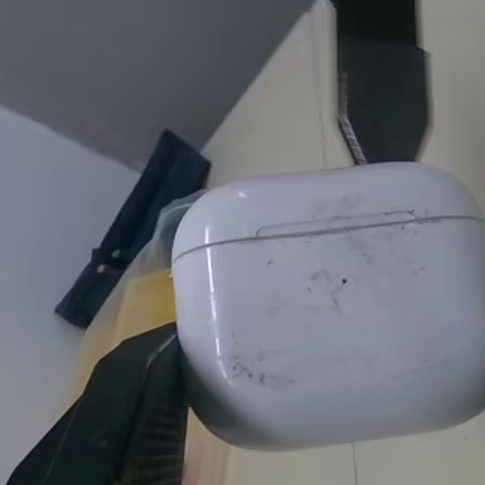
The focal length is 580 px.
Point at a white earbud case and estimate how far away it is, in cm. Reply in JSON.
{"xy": [340, 303], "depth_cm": 8.7}
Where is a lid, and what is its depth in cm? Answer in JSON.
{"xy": [325, 198], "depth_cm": 9.4}
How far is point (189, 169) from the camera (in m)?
0.73
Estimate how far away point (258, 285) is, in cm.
8.8
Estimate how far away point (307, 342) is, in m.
0.09
